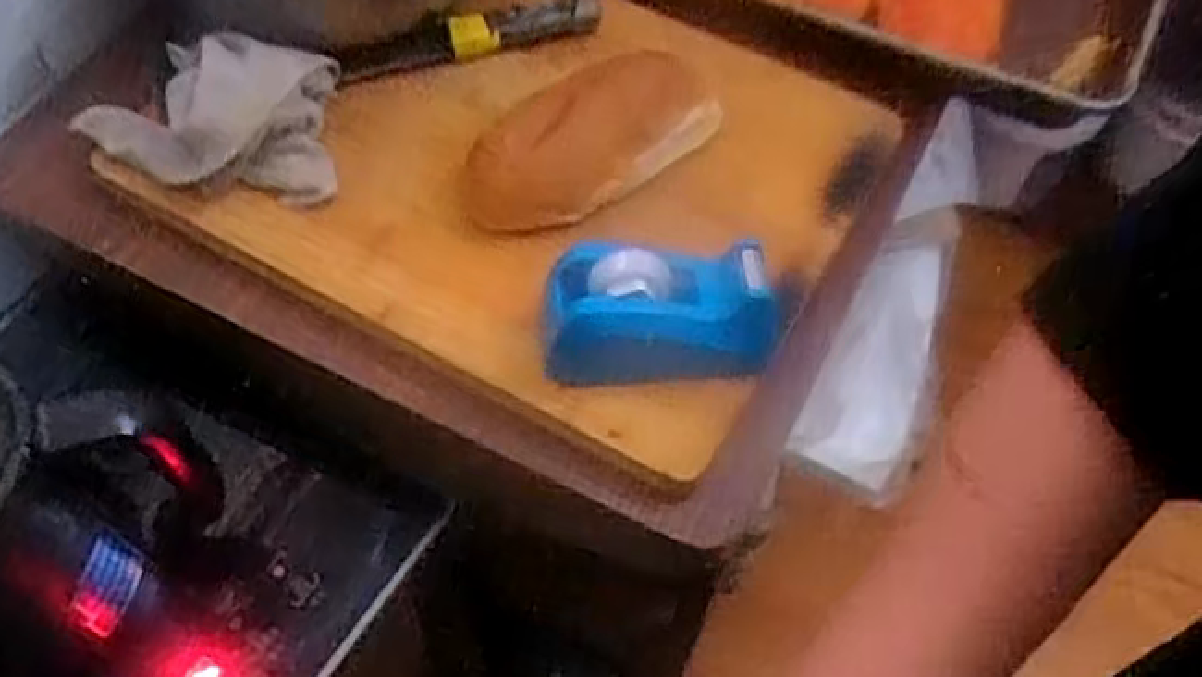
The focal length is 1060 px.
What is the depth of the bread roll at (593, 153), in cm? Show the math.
Endpoints: (466, 213), (704, 77)
True size ≈ 15.6 cm
Apparent size = √((704 − 466)² + (213 − 77)²) = 274 px
Depth = focal length × true size ÷ apparent size = 1060 × 15.6 ÷ 274 = 60.4 cm
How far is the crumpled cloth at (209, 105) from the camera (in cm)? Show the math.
Endpoints: (68, 125), (335, 168)
True size ≈ 15.1 cm
Apparent size = √((335 − 68)² + (168 − 125)²) = 270 px
Depth = focal length × true size ÷ apparent size = 1060 × 15.1 ÷ 270 = 59.3 cm
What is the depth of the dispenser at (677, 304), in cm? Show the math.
Endpoints: (541, 315), (783, 313)
True size ≈ 12.1 cm
Apparent size = √((783 − 541)² + (315 − 313)²) = 242 px
Depth = focal length × true size ÷ apparent size = 1060 × 12.1 ÷ 242 = 53.0 cm
